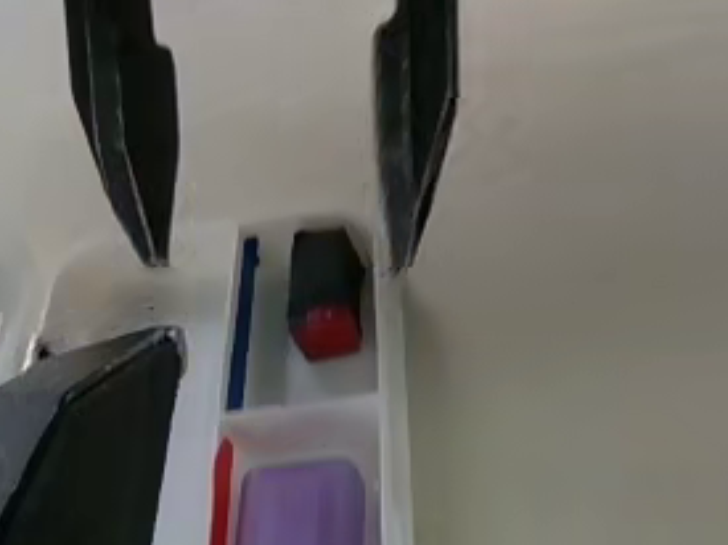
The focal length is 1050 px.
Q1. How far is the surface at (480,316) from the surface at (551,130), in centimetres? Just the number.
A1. 6.7

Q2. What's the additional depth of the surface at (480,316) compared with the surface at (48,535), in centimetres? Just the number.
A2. 18.0

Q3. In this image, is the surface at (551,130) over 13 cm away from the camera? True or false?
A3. True.

